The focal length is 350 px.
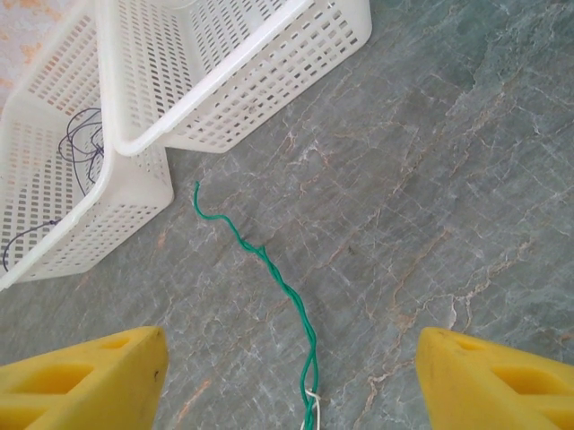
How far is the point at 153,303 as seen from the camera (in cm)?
38.2

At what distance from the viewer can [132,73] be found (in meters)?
0.364

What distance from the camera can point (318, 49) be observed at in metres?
0.277

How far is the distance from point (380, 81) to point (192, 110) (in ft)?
0.511

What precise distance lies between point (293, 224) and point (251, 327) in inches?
3.78

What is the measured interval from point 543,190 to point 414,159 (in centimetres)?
8.3

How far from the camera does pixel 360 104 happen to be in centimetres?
29.8

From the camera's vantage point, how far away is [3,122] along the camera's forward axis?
52.1 centimetres

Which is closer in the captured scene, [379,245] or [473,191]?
[473,191]

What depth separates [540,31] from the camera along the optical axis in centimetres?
23.2

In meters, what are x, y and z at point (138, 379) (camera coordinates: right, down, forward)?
(-0.034, 0.038, 0.078)

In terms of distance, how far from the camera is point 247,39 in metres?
0.234

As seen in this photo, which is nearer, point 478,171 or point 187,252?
point 478,171

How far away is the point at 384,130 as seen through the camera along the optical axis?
0.279m

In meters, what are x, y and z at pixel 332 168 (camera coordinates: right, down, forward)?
(0.035, -0.037, 0.297)

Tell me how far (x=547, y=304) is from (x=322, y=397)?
6.17 inches

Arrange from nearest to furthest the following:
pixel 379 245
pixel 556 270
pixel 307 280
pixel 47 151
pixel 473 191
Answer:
pixel 556 270
pixel 473 191
pixel 379 245
pixel 307 280
pixel 47 151

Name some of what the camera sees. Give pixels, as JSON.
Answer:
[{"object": "green cable", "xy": [269, 264]}, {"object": "dark cable", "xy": [85, 143]}]
